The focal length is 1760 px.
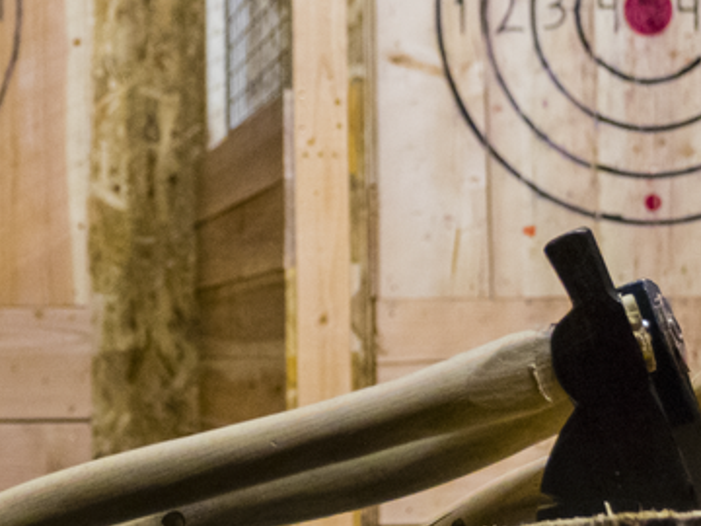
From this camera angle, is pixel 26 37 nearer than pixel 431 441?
No

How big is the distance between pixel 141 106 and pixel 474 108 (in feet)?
2.04

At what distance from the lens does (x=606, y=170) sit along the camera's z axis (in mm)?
3222

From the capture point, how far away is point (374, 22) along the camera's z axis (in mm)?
3223

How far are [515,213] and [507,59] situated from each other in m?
0.29

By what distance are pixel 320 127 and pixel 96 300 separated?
1.10 metres

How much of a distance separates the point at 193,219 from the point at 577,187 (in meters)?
0.71

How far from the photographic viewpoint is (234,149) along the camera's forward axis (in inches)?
109

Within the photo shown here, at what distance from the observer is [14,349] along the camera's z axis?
319 cm

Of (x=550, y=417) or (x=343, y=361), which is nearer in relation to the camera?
(x=550, y=417)

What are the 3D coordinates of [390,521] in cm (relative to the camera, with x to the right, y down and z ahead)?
(7, 45, 312)

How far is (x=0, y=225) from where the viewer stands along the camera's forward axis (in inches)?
127

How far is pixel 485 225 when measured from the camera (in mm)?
3201

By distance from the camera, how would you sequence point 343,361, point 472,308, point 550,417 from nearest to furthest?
point 550,417
point 343,361
point 472,308

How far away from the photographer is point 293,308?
228 cm

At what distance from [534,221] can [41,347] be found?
0.92 m

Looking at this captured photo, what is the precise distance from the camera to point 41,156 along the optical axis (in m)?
3.24

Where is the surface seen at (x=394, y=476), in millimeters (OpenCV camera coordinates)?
(30, 146, 1217)

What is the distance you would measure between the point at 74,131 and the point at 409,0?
2.18 feet

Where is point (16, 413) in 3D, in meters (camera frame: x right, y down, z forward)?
(-0.60, 0.27, 3.17)

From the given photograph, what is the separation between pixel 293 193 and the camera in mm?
2286

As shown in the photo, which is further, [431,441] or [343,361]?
[343,361]

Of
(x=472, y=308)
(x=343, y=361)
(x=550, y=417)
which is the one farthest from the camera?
(x=472, y=308)
